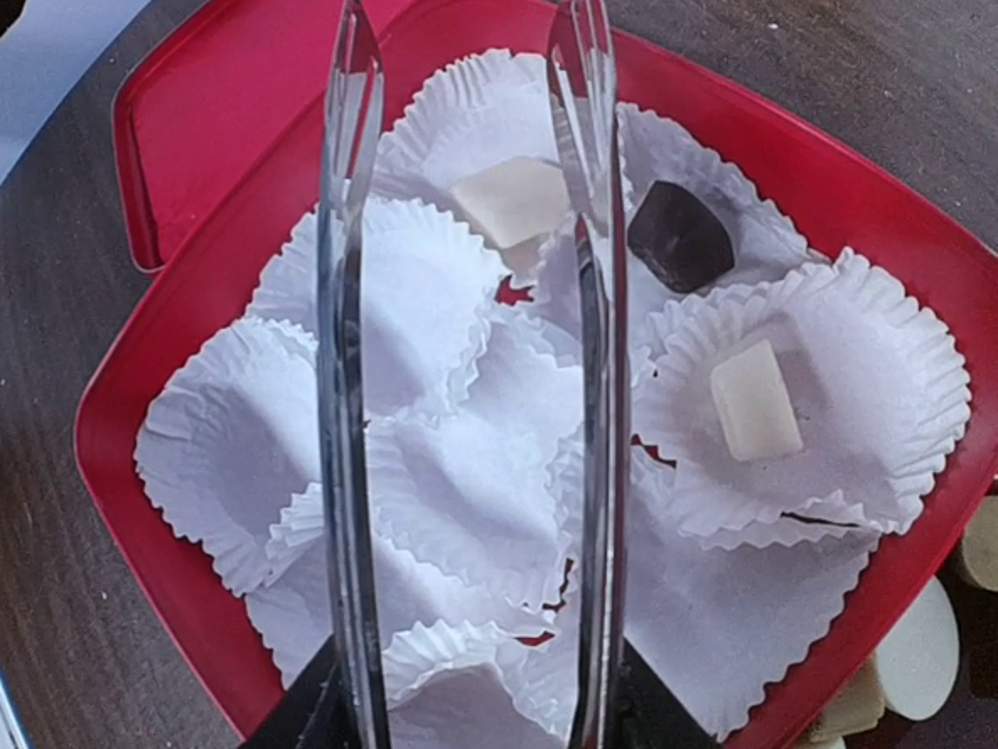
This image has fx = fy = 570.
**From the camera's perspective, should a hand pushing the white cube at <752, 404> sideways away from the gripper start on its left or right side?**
left

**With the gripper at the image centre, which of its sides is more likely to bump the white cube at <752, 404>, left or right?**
right

